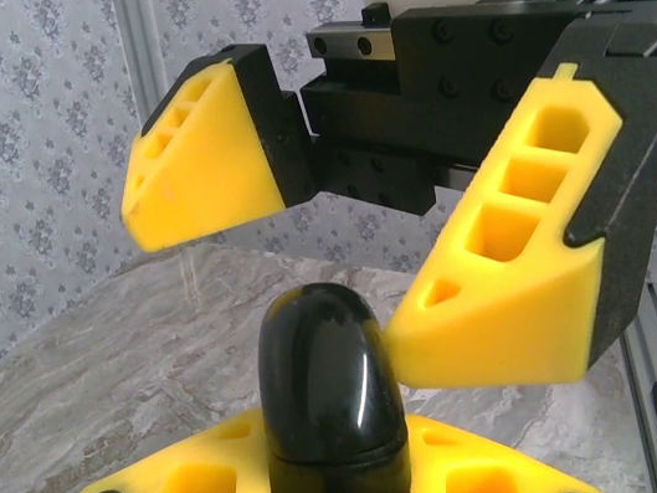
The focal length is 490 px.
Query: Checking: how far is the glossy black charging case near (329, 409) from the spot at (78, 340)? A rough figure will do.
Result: 65 cm
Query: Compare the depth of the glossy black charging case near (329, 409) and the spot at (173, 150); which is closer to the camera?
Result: The glossy black charging case near (329, 409)
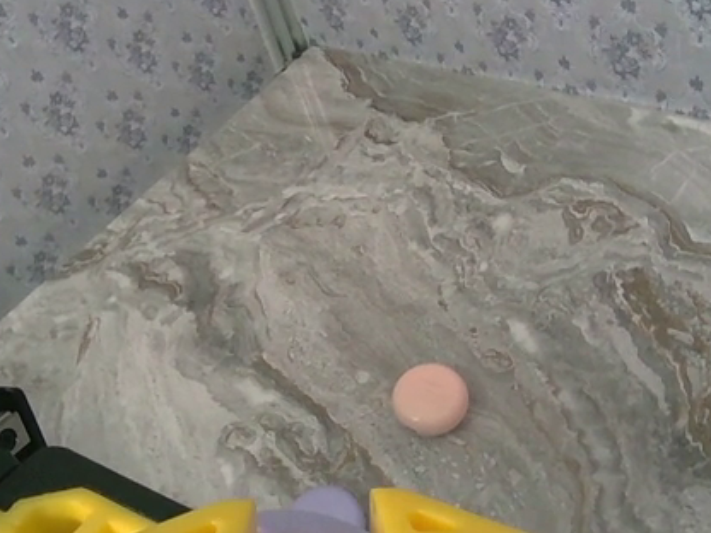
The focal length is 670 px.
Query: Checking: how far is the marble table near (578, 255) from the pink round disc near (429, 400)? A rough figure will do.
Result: 17 cm
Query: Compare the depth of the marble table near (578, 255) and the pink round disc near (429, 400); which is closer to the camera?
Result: The pink round disc
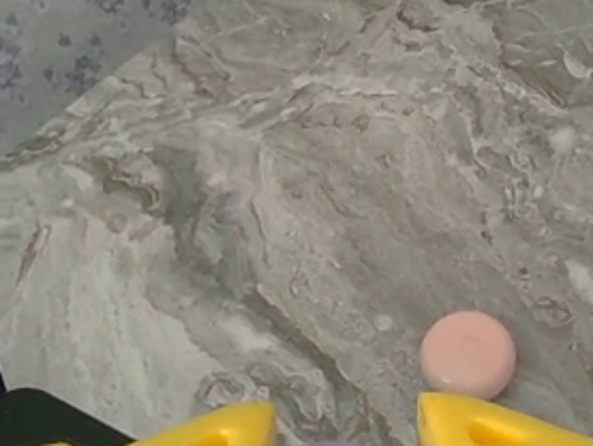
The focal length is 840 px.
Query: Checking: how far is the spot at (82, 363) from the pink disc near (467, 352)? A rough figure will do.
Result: 24 cm
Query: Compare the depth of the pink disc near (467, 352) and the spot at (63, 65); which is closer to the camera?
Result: The pink disc near (467, 352)
